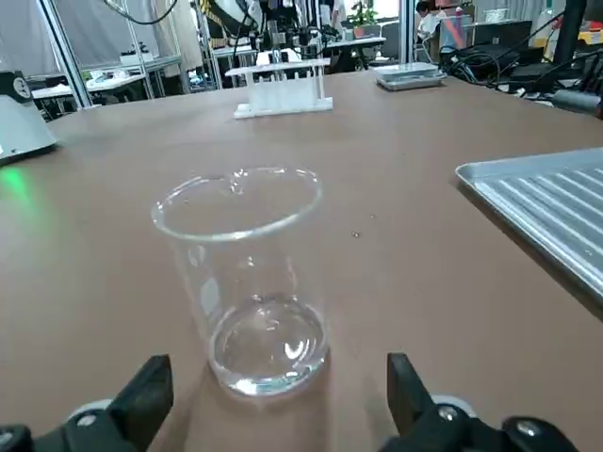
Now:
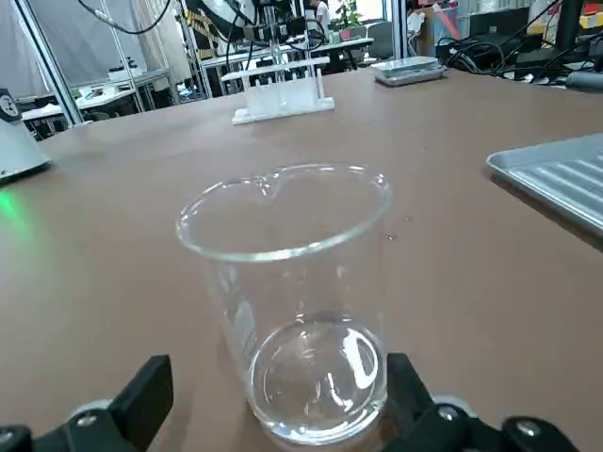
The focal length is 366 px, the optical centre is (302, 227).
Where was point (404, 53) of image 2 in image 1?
[409, 57]
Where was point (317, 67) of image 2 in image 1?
[318, 68]
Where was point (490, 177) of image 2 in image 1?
[457, 186]
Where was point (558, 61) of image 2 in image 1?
[550, 77]
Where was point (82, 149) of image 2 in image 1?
[89, 132]
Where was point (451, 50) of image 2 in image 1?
[453, 58]
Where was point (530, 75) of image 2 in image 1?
[522, 89]
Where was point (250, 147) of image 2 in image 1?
[247, 142]
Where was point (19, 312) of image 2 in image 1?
[23, 278]
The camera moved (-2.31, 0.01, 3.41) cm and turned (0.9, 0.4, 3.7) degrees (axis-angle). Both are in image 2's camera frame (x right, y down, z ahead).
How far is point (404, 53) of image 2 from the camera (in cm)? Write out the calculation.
Same point in image 1: (409, 57)
Lens distortion: small
Without the rotation = (409, 57) rotated by (-0.9, -0.4, -3.7) degrees = (395, 58)
Disparity in x = 395 − 404 = -9 px, too small to triangulate
Depth ≈ 129.6 cm
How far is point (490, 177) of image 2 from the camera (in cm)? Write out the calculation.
Same point in image 1: (457, 186)
Lens distortion: small
Without the rotation = (457, 186) rotated by (-0.9, -0.4, -3.7) degrees = (451, 182)
Disparity in x = 451 − 490 = -39 px
Pixels from centre = 451 − 302 = 149 px
Depth = (focal length × move right − pixels from centre × move ahead) / disparity = (366 × (-2.31) − 149 × 3.41) / (-39) = (-845.46 − 508.09) / (-39) = -1353.55 / (-39) = 34.7 cm
